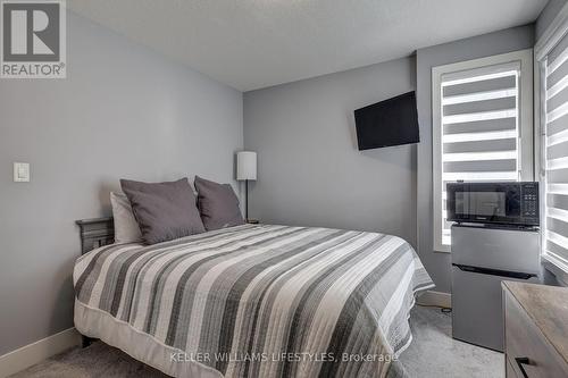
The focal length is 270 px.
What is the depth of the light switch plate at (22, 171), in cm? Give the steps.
Endpoints: (21, 162), (21, 182)
Real span ≈ 13.3 cm
Span in pixels = 182 - 162 = 20 px
Distance from the camera = focal length × real span / span in pixels = 270 × 13.3 / 20 = 179.6 cm
